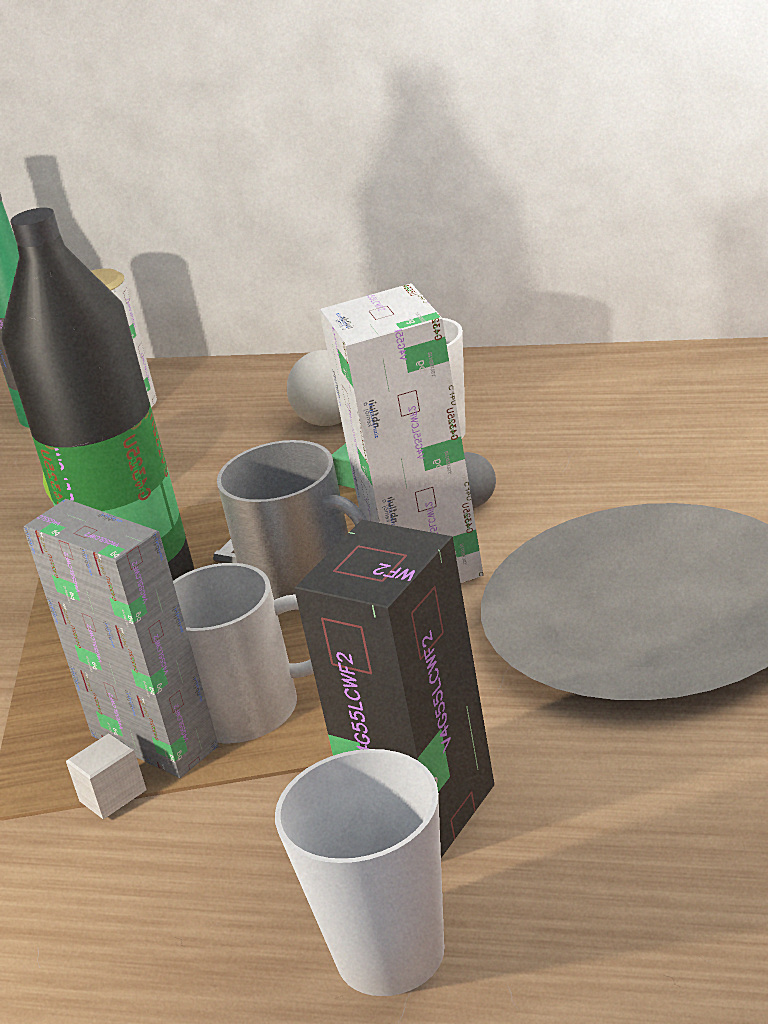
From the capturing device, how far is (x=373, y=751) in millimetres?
907

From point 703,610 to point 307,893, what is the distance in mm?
398

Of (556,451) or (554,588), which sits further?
(556,451)

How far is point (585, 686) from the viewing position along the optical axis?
1.081 meters

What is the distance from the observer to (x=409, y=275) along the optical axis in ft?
5.032

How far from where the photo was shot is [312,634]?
93.4cm

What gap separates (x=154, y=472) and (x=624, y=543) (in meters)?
0.348

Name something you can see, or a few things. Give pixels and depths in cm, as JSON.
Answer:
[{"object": "bottle", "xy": [86, 388], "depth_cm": 115.0}, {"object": "plate", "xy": [635, 602], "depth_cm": 116.8}]

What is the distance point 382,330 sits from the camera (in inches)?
43.92

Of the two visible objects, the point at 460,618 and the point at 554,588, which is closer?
the point at 460,618

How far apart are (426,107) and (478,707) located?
643 mm

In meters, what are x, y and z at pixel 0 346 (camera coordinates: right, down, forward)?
(-0.352, -0.152, 1.526)

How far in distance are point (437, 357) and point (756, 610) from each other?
0.277 metres

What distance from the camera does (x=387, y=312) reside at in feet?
3.736

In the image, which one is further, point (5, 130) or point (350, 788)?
point (5, 130)

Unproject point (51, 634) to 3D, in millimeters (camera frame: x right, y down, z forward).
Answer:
(-251, 93, 1257)

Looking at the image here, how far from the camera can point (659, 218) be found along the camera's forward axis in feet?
4.736

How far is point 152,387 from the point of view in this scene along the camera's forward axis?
1552mm
